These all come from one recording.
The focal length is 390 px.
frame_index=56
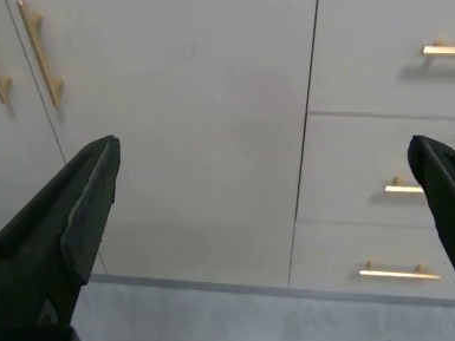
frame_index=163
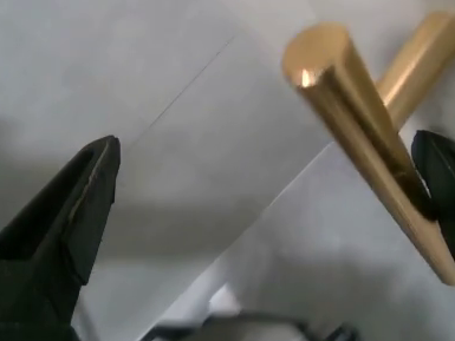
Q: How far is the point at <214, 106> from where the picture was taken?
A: About 66.7 centimeters from the camera.
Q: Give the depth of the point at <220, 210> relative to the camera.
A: Depth: 83.1 centimeters.
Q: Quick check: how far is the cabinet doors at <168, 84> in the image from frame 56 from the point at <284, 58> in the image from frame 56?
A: Looks like 14.3 centimeters.
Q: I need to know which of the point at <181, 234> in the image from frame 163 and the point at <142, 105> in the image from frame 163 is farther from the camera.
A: That's the point at <181, 234> in the image from frame 163.
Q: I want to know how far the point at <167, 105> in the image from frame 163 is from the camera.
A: Its depth is about 62.6 centimeters.
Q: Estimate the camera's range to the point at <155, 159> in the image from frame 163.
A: Maybe 68.2 centimeters.
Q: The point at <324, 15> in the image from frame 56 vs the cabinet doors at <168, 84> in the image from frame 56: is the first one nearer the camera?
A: yes
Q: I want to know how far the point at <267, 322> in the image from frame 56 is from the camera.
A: 76.0 centimeters.
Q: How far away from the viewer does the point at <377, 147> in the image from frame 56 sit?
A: Its depth is about 49.0 centimeters.
